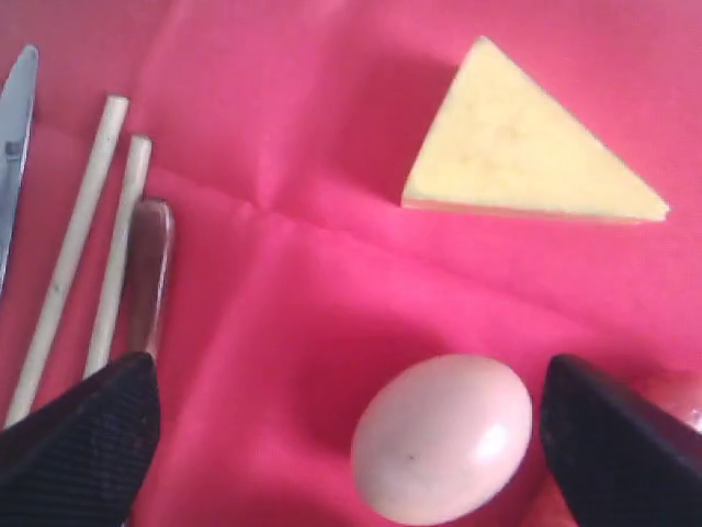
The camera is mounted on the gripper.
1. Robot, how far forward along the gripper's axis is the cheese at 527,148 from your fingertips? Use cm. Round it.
4
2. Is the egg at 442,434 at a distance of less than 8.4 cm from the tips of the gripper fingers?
yes
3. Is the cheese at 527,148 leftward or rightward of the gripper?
right
